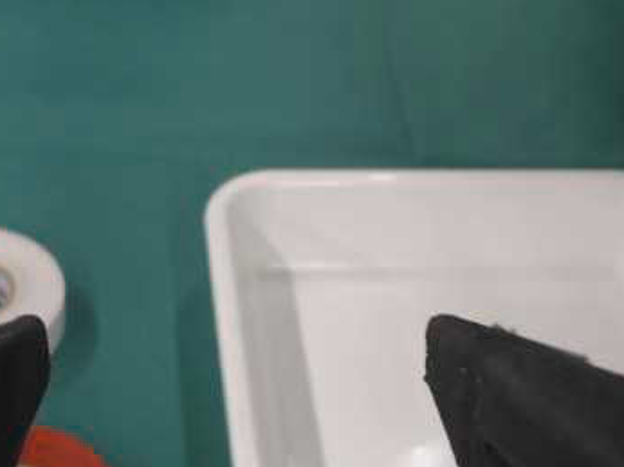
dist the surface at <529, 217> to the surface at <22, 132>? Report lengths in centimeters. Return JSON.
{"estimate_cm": 24.7}
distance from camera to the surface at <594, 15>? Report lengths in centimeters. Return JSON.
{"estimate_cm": 72.4}
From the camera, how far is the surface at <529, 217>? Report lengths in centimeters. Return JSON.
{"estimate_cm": 53.3}
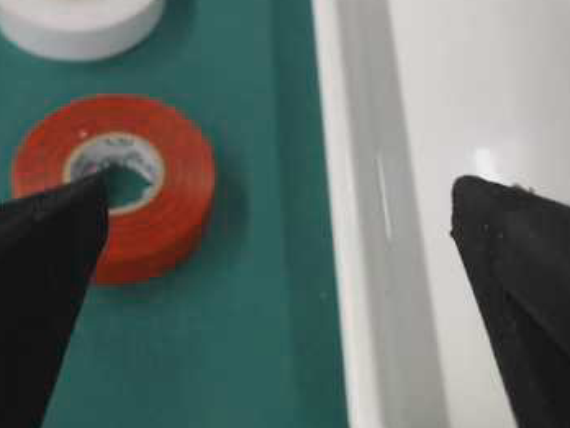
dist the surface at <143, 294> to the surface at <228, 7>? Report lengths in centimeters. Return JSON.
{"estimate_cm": 14.6}
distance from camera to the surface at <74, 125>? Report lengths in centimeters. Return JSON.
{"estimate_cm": 39.4}
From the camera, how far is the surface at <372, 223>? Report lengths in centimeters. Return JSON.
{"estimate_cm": 39.4}
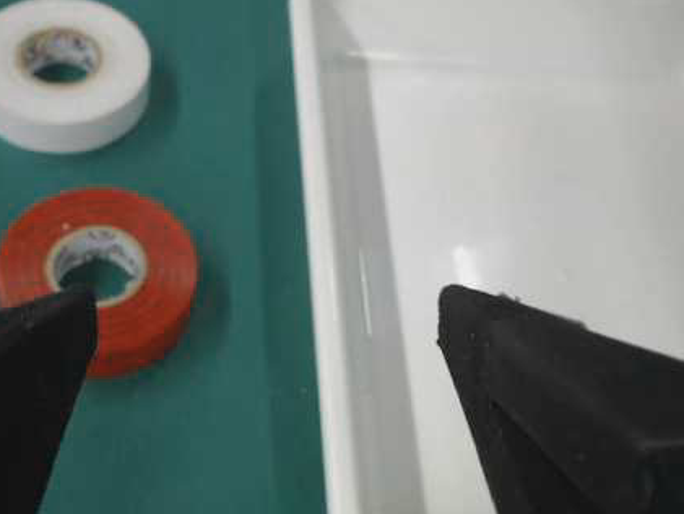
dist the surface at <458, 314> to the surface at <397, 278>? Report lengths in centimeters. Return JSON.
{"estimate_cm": 27.1}
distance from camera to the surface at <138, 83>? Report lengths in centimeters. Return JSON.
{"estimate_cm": 43.3}
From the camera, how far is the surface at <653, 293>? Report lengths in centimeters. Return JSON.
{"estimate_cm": 43.6}
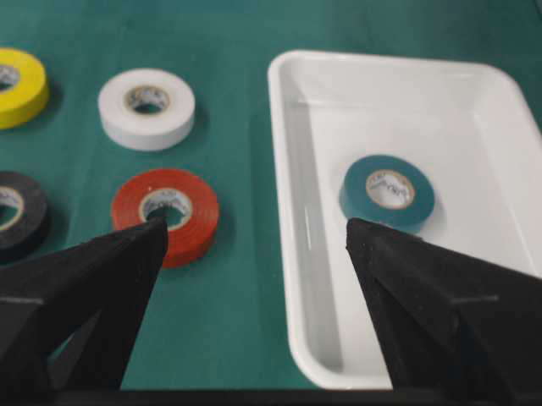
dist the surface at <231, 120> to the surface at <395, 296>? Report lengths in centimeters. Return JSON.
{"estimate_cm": 36.2}
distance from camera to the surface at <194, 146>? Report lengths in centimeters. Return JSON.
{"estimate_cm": 43.9}
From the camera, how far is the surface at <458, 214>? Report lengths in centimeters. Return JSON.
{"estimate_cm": 43.3}
